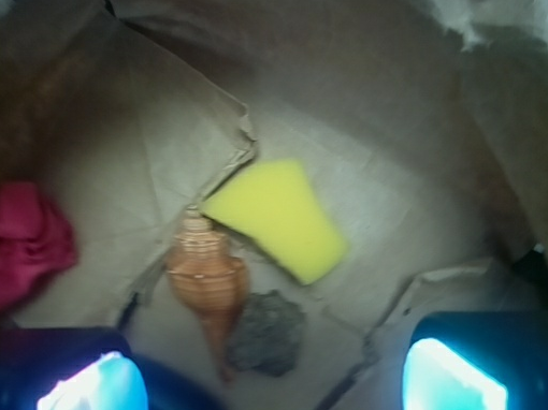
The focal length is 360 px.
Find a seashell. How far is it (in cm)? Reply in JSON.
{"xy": [211, 282], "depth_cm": 14.5}
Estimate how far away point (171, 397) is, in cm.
15.3
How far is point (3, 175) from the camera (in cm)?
17.0
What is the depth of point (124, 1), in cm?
15.0
